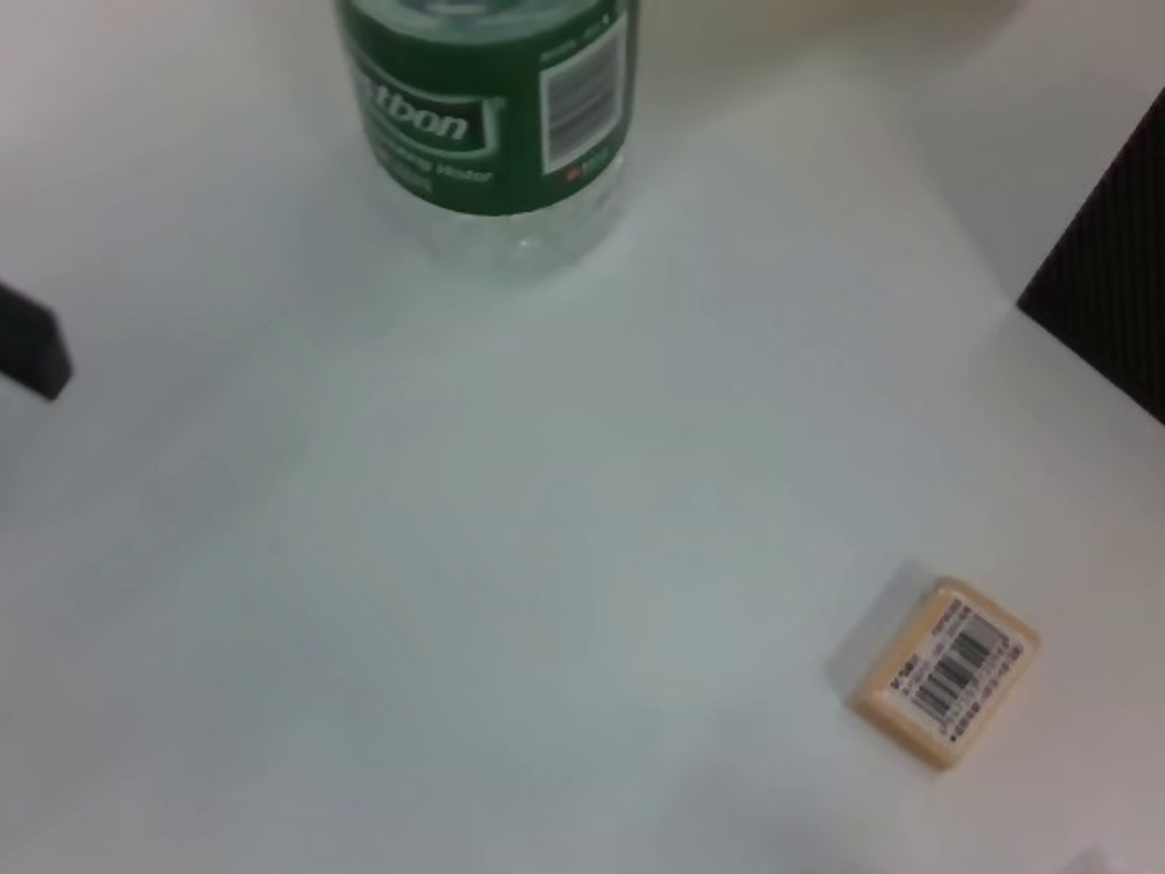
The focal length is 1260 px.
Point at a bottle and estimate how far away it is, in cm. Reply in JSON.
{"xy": [483, 115], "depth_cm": 23.3}
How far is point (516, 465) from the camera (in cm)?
27.5
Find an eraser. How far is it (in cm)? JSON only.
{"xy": [947, 671], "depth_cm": 24.7}
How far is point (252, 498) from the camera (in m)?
0.27
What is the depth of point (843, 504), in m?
0.27
